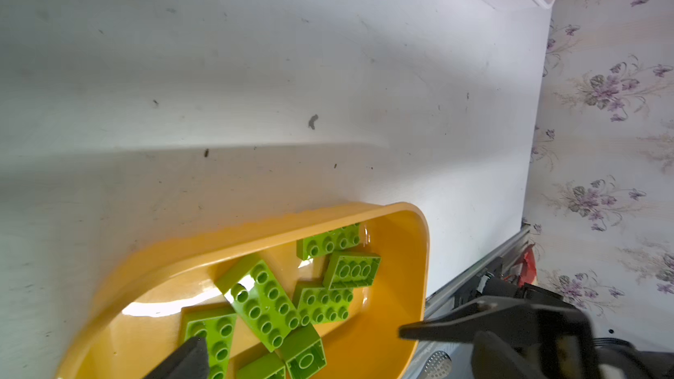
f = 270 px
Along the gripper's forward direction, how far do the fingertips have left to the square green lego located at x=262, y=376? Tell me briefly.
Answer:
Looks like 6.3 centimeters.
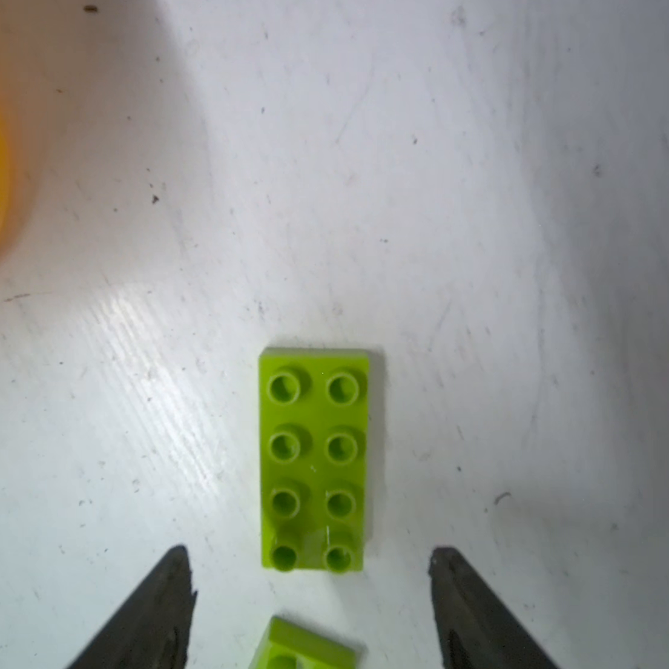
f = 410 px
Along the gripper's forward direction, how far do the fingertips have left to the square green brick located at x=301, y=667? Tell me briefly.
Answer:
Looks like 1.2 centimeters.
